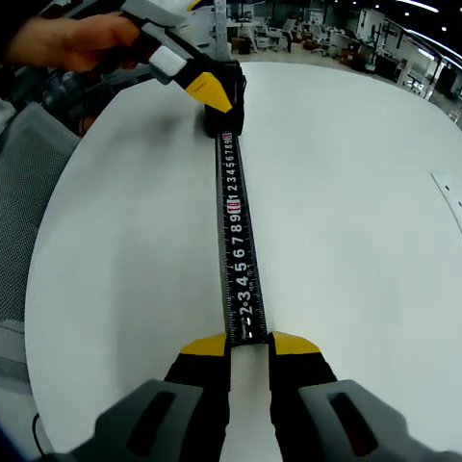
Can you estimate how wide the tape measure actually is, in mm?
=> 23 mm.
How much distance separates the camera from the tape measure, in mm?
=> 119 mm.
